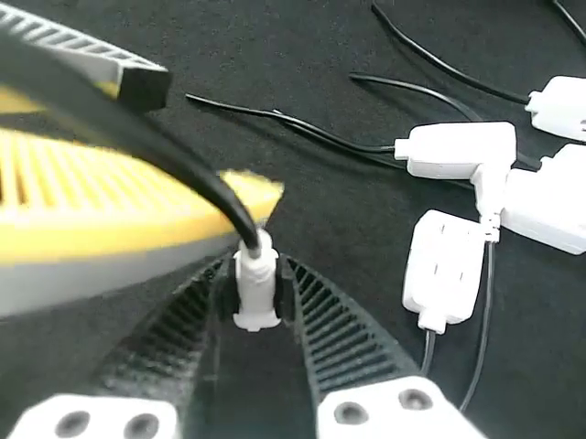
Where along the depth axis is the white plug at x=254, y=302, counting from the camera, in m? Its depth is about 0.125 m.
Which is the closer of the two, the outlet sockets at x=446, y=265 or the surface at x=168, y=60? The outlet sockets at x=446, y=265 is nearer the lens.
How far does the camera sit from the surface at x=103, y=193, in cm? That's 7.2 cm.
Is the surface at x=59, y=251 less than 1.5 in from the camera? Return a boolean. false
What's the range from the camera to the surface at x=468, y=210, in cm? The camera is 22.6 cm from the surface at x=468, y=210.
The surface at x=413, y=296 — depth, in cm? It's roughly 18.9 cm from the lens.
